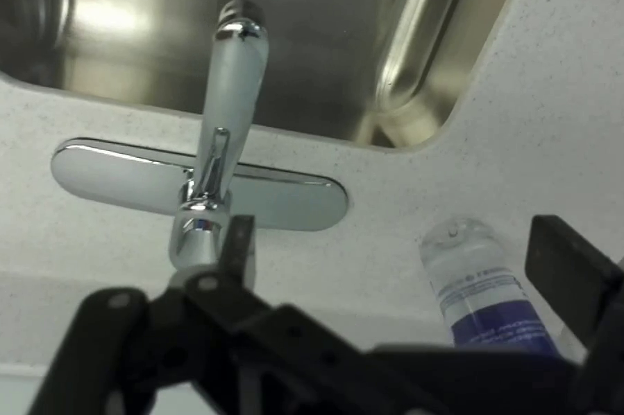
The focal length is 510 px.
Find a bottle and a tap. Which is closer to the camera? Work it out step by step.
Bottle: at (490, 315), depth: about 41.9 cm
Tap: at (240, 53), depth: about 22.9 cm
Compare the depths: 22.9 < 41.9
Answer: tap
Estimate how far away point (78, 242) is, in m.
0.481
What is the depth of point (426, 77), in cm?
51.8
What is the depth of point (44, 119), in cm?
40.4
